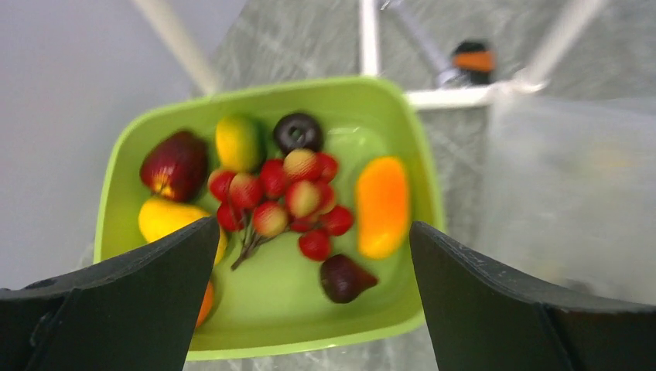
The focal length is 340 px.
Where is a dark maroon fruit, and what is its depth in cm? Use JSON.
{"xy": [297, 131], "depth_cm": 38.9}
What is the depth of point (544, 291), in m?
0.073
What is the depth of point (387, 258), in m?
0.387
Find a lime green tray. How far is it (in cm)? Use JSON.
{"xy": [274, 317], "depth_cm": 37.9}
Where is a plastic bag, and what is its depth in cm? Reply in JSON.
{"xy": [568, 224], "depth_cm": 37.8}
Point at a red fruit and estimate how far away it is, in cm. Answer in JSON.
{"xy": [336, 220], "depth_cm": 37.5}
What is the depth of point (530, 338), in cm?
6.2
